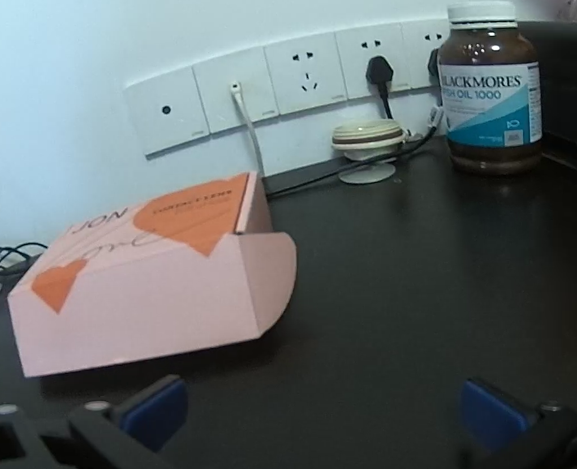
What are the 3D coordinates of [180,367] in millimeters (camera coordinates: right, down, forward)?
(-62, 74, 225)

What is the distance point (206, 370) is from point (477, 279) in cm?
16.6

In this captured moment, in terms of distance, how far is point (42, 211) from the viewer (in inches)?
19.51

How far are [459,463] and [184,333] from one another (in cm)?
15.5

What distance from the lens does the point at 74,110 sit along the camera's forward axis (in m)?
0.459

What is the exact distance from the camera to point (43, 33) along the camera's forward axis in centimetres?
41.6

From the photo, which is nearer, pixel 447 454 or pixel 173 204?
pixel 447 454

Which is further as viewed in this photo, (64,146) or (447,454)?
(64,146)

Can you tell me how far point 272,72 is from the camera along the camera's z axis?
47.2cm

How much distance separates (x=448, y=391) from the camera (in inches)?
6.53

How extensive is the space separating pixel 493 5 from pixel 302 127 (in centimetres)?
26.8

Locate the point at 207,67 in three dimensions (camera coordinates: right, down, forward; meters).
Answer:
(-0.097, -0.198, 0.460)

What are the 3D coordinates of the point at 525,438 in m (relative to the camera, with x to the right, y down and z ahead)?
(0.046, 0.039, 0.066)

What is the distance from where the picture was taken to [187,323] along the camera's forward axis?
22.2 centimetres

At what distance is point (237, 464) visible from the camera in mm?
158

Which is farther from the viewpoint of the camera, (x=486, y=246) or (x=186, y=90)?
(x=186, y=90)

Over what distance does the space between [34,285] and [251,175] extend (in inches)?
6.77

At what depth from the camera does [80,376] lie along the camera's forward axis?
9.40 inches

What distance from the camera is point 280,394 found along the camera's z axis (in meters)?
0.191

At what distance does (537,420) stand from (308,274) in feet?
0.694

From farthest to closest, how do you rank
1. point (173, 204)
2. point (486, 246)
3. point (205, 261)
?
point (173, 204) → point (486, 246) → point (205, 261)

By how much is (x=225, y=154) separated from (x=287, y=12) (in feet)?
0.621

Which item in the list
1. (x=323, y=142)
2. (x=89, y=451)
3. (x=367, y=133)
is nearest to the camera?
(x=89, y=451)
